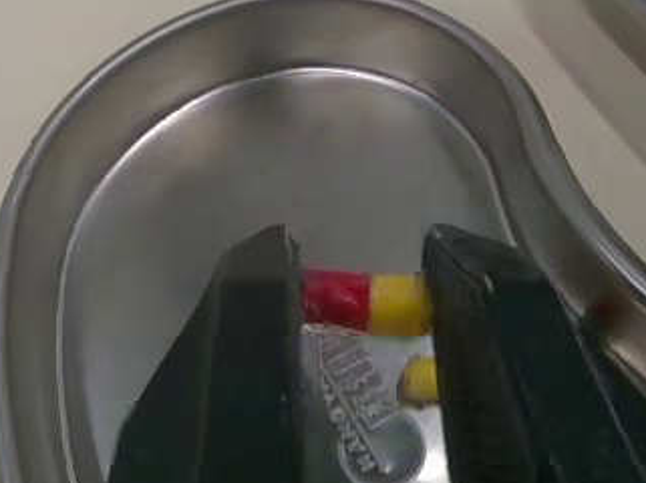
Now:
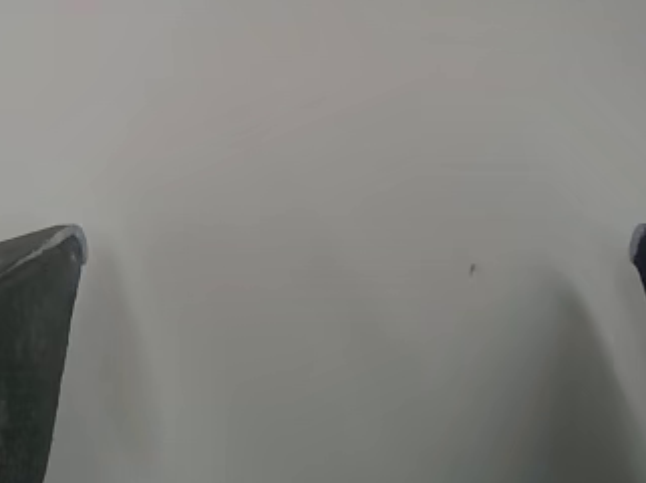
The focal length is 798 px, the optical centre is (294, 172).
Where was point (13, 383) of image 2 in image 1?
on the gripper
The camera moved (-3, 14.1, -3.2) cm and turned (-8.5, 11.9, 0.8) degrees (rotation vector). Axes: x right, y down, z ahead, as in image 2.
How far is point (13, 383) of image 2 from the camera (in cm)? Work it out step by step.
Same point in image 1: it moves with the camera, so can't triangulate
Depth by eye ~ 7.6 cm
